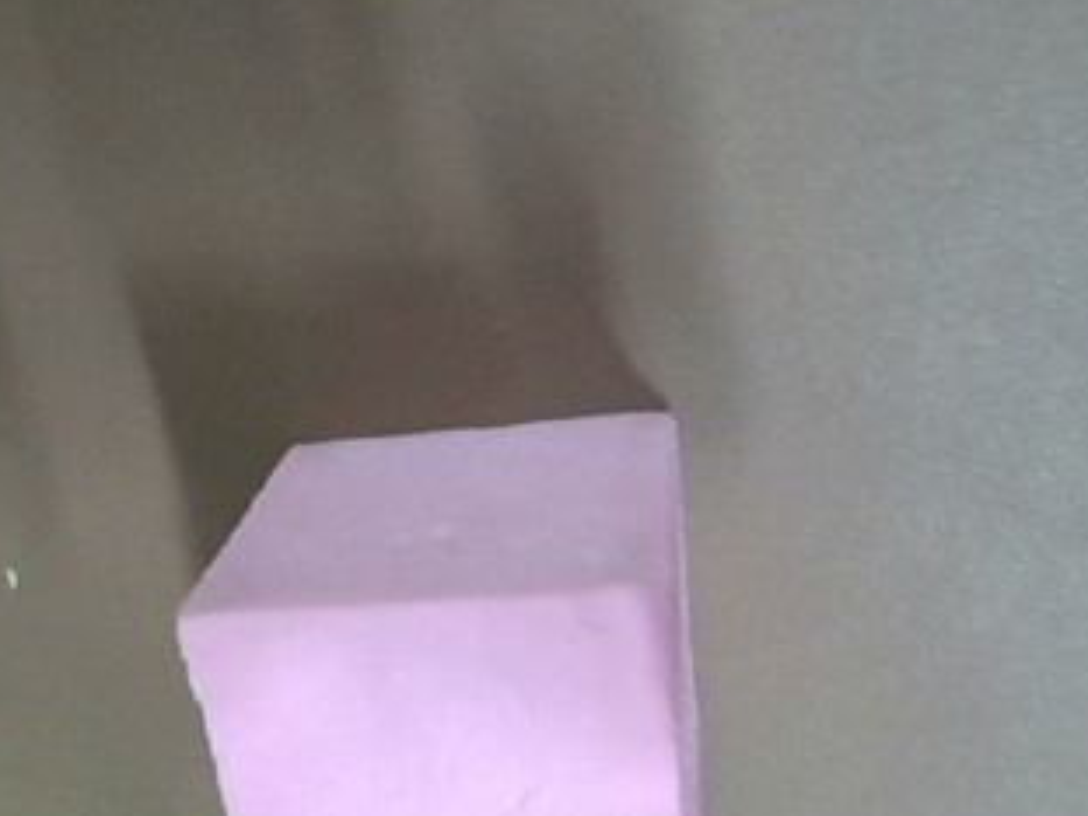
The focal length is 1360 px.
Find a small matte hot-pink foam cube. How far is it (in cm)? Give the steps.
Pixel: (435, 639)
Edges: (207, 726), (692, 693)
Size in pixels = sqrt((692 - 207)^2 + (726 - 693)^2) = 486 px
Physical size ≈ 5.8 cm
Distance = focal length * physical size / size in pixels = 1360 * 5.8 / 486 = 16.2 cm
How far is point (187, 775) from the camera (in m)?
0.244
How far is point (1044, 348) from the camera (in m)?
0.207
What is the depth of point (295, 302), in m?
0.211
